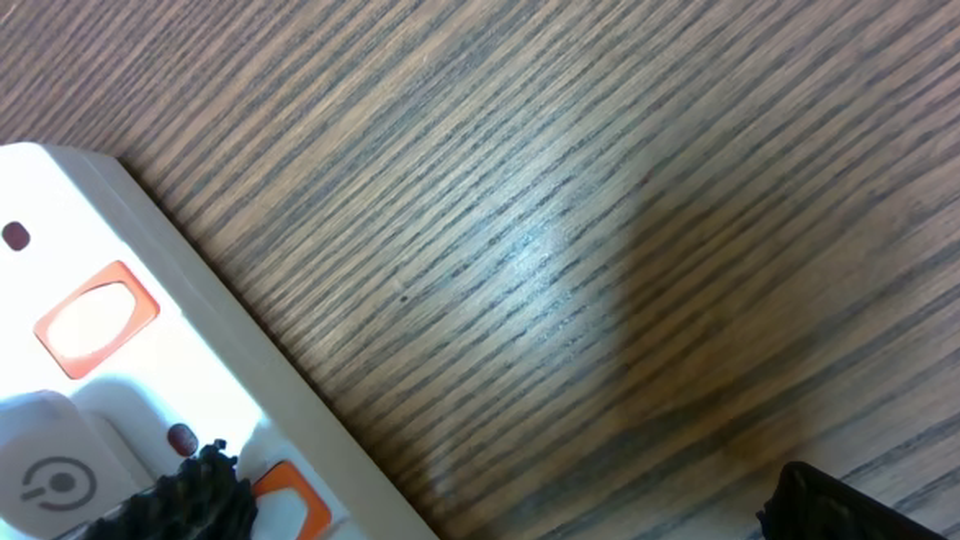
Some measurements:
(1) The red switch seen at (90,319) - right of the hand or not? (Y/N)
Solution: N
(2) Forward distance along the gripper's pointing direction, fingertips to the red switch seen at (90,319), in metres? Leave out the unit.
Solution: 0.023
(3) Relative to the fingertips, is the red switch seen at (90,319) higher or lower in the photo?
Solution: higher
